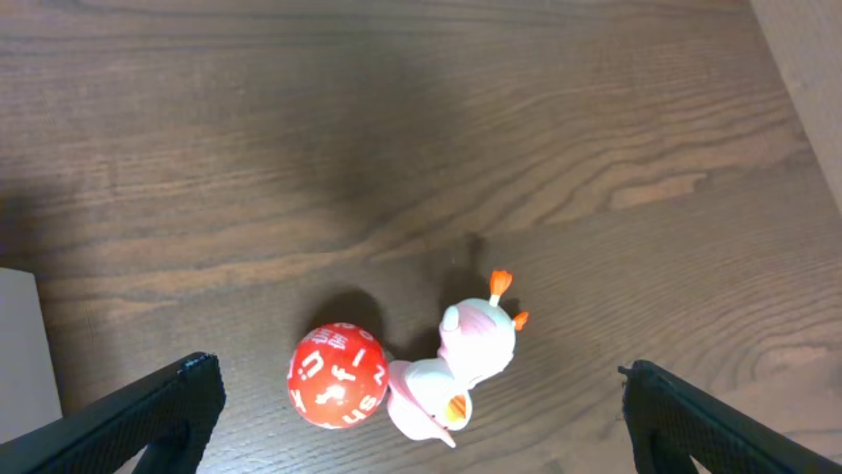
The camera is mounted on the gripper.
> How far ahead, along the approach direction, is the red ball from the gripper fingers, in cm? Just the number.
11.8
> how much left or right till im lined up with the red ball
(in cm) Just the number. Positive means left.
4.7
